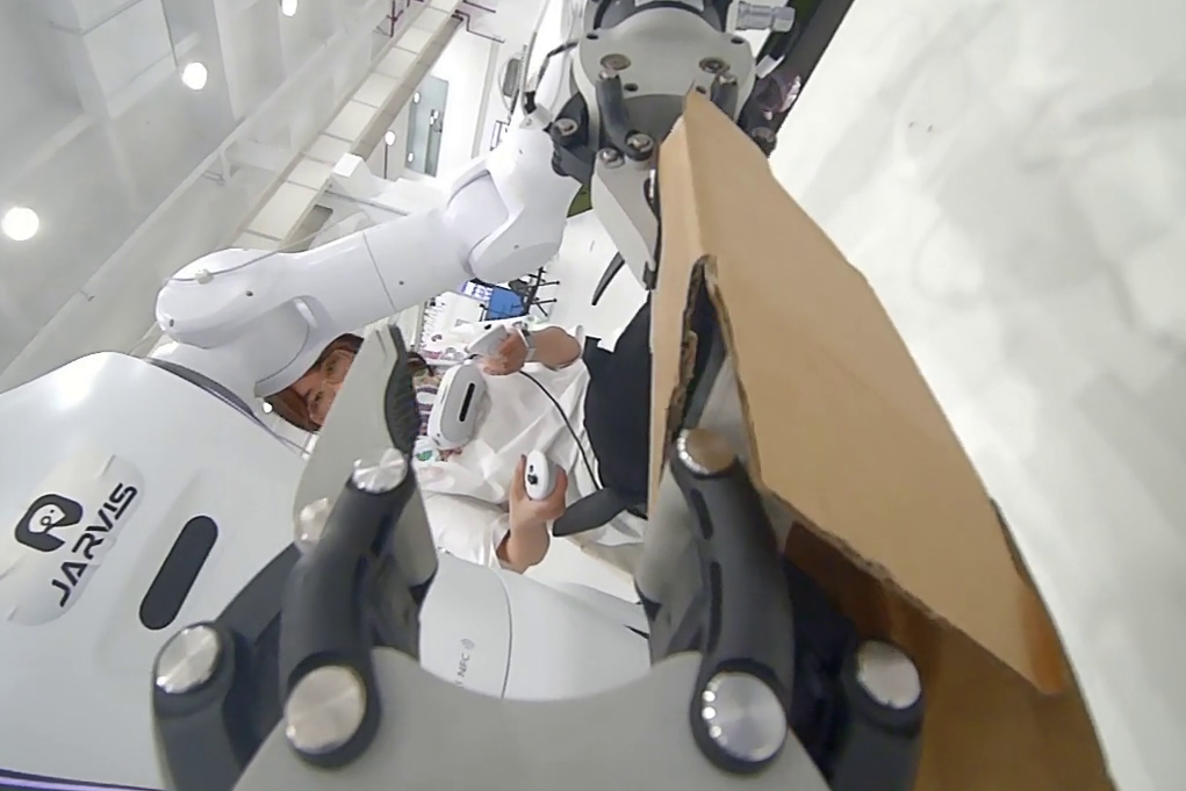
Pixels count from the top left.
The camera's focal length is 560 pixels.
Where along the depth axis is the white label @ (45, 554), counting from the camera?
Approximately 293 mm.

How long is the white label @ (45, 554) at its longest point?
Approximately 99 mm.

